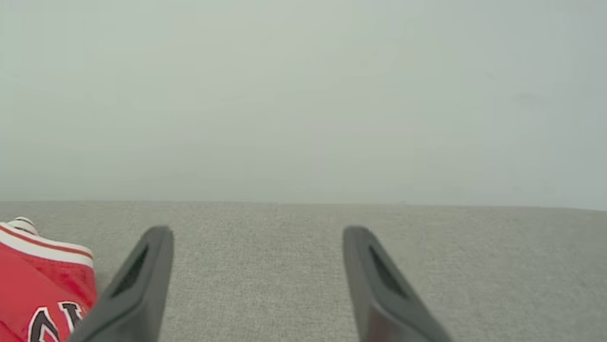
In camera coordinates, the surface at <55, 30> has a depth of 56.5 centimetres.
From where the picture was taken, the surface at <376, 179> is about 64.0 centimetres away.
The photo places the surface at <325, 23> at a depth of 55.6 centimetres.
The z-distance from the camera to the surface at <81, 91> is 59.7 centimetres.
Comparing the surface at <286, 310> with the surface at <226, 36>, the nearer to the camera is the surface at <286, 310>.
Measured in 3D, the distance from the surface at <435, 161> to the surface at <55, 30> is 54.1 centimetres.
Between the surface at <286, 310> and the surface at <325, 23>, the distance is 37.4 centimetres.
